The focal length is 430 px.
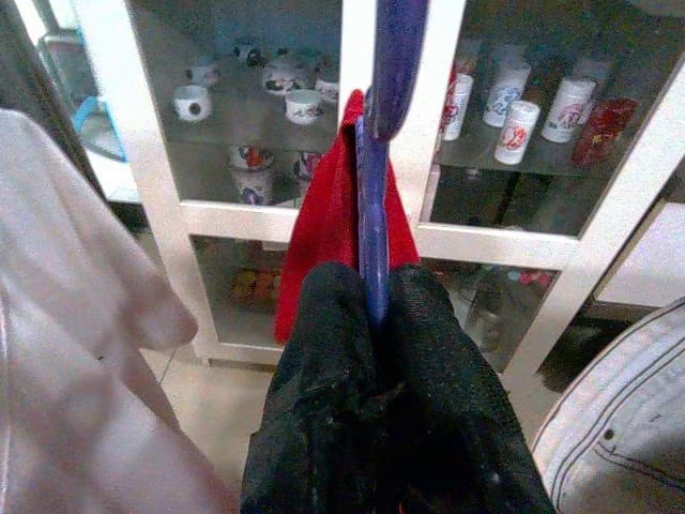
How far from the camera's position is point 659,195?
623 millimetres

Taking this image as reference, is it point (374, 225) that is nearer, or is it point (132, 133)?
point (374, 225)

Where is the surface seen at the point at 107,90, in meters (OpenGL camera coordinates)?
(-0.308, 0.209, -0.562)

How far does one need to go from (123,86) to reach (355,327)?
0.61 m

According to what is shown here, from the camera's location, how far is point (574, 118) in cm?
64.2

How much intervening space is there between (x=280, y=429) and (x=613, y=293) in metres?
0.85

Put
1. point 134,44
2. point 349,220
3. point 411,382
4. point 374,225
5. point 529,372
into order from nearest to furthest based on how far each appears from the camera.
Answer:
point 411,382
point 374,225
point 349,220
point 134,44
point 529,372

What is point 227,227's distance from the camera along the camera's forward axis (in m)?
0.71

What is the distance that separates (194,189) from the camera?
0.69 m

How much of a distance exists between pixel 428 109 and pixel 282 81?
24.7 cm

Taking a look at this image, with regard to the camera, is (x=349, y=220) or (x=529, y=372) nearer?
(x=349, y=220)

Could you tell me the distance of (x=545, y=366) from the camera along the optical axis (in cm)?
103.2

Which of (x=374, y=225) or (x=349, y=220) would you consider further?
(x=349, y=220)

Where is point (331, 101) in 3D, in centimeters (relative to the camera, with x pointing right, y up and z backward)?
(-1.9, 22.7, -65.7)

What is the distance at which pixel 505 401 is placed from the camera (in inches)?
2.46

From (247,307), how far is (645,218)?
73.0cm

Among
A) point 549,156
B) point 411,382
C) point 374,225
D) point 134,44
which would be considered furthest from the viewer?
point 549,156

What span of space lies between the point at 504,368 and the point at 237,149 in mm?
702

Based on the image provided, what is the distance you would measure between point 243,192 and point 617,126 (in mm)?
556

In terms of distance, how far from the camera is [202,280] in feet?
2.63

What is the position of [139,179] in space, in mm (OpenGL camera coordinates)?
(-315, 111, -666)

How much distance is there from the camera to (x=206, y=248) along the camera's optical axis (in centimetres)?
77.8

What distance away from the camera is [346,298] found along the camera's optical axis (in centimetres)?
7.6
